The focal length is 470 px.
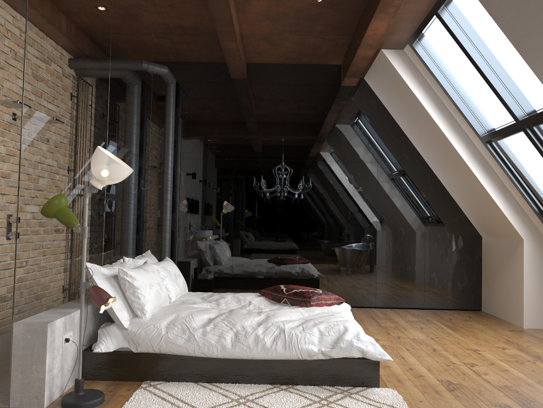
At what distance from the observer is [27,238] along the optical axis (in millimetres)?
2933

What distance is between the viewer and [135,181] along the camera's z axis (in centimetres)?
513

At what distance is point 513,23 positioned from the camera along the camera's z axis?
3315 millimetres

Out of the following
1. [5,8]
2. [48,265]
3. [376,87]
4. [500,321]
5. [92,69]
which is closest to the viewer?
[48,265]

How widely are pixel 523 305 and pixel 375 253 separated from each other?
1877 mm

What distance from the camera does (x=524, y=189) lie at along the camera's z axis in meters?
5.13

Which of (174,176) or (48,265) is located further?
(174,176)

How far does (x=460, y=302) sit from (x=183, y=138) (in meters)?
4.43

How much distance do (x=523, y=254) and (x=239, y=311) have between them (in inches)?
139

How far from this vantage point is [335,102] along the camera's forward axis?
657cm

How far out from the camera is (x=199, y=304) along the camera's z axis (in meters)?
4.04

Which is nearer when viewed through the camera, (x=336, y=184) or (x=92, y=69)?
(x=92, y=69)

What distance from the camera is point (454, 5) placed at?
424cm

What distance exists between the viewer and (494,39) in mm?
4048

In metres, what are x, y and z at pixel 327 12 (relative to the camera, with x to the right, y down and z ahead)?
(0.59, -2.02, 4.98)

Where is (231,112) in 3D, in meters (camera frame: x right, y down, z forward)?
(-0.55, -1.27, 6.59)

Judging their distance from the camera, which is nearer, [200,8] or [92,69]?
[92,69]

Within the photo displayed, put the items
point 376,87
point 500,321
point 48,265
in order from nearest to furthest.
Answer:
point 48,265 < point 500,321 < point 376,87

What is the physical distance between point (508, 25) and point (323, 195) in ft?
11.5

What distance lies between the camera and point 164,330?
10.9 feet

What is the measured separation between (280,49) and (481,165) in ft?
9.36

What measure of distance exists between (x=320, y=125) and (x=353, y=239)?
1658mm

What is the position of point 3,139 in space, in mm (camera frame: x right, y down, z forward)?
(-2538, -605, 4452)
